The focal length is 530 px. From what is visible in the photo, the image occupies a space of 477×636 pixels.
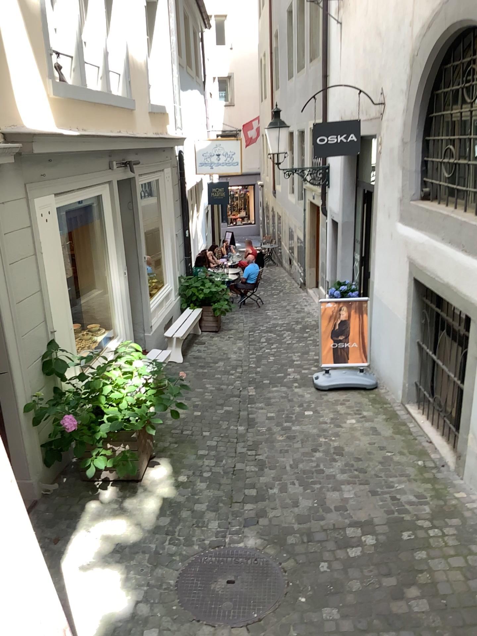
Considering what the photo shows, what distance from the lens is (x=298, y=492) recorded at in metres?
4.42

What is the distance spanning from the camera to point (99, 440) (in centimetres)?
453

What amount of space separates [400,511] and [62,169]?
13.3ft

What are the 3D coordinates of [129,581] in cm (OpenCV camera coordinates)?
(-73, 174, 348)

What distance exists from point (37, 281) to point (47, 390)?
92cm

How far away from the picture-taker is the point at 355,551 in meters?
3.63

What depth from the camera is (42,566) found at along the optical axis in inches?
93.1

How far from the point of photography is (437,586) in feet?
10.6

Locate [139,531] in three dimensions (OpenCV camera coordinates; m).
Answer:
(-0.75, 1.61, 3.96)

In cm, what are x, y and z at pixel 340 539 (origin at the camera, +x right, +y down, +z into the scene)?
(72, 159, 378)

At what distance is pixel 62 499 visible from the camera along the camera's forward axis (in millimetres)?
4277

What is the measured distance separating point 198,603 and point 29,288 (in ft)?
8.50

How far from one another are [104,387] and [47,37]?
3.04 metres

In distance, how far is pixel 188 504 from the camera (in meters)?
4.30

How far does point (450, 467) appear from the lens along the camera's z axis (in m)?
4.47

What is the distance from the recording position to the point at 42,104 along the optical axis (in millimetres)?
4453

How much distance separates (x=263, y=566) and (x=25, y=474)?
2.01m
